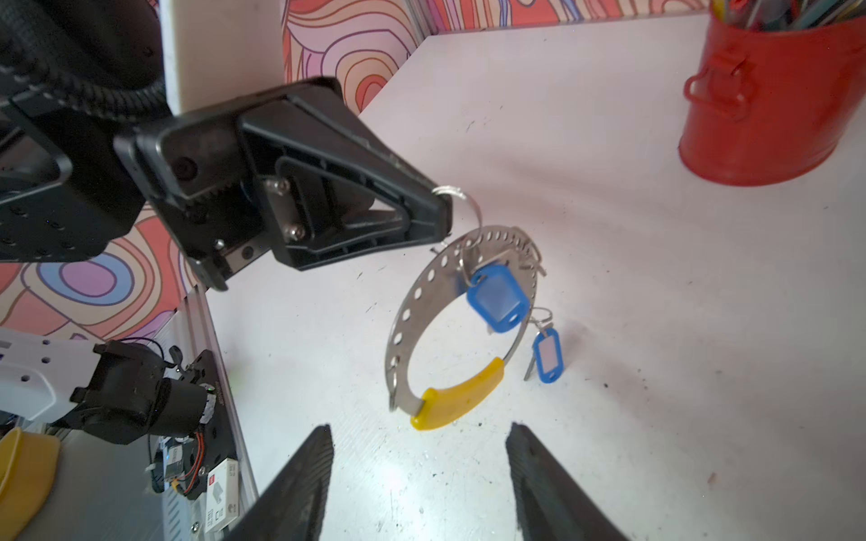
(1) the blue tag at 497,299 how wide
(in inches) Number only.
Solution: 0.8
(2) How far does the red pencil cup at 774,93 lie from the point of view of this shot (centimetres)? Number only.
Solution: 18.9
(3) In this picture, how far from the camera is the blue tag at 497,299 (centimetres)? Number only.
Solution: 12.8
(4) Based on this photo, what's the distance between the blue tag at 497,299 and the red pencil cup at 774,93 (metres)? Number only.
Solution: 0.230
